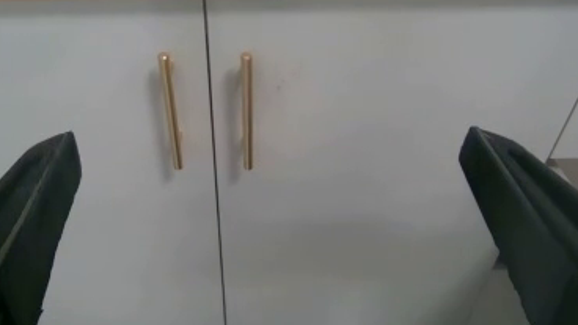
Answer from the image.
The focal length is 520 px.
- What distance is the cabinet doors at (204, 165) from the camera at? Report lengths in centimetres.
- 63.1 centimetres.
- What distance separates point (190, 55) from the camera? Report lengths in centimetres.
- 52.3 centimetres.
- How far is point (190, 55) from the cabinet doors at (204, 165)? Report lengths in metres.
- 0.157 metres.
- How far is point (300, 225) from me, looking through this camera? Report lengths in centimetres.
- 72.5 centimetres.
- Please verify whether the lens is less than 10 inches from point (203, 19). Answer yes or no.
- No.
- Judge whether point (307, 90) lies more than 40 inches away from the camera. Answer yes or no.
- No.
